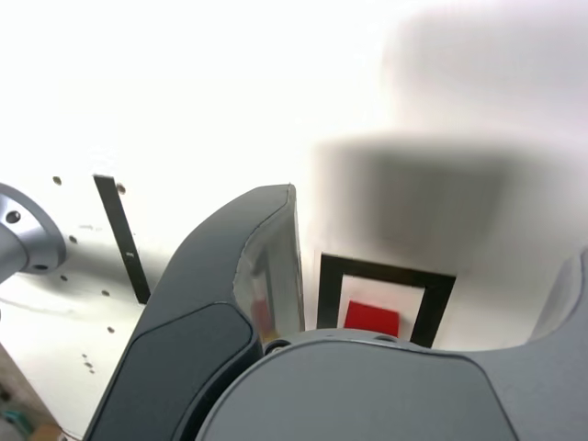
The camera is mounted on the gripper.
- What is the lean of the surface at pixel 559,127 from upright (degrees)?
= 90
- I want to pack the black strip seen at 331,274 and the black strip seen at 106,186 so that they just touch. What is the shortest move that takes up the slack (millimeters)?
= 171
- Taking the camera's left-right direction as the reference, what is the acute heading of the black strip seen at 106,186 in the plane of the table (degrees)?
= 89
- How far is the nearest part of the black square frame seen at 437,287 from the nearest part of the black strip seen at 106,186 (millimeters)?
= 171
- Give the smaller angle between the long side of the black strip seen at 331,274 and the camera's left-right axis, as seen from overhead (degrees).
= 89
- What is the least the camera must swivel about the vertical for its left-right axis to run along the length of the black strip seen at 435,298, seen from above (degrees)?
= 89
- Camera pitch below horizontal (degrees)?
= 53
